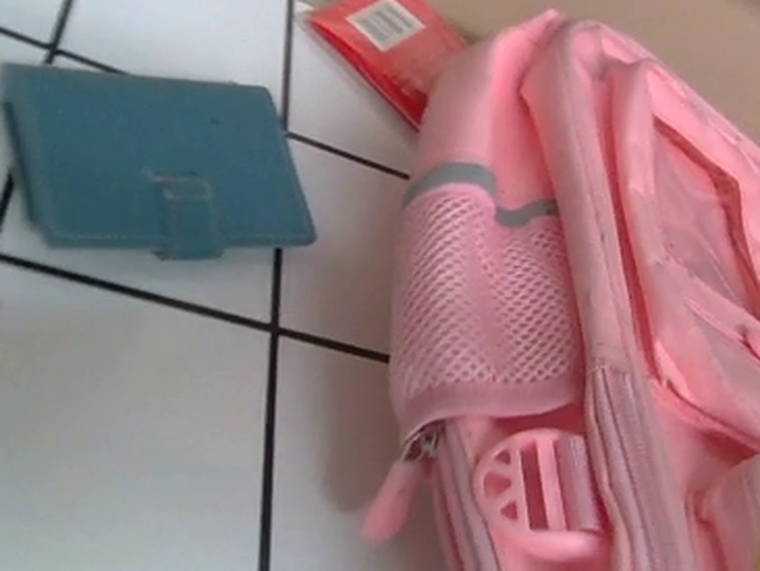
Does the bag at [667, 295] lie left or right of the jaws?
right
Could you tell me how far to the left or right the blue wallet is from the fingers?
7.0 cm to the left
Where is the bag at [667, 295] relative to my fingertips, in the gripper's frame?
10.2 cm to the right; 6.5 cm down; 16.4 cm forward
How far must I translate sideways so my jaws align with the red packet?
1.8 cm to the right
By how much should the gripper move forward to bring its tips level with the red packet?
approx. 35.0 cm
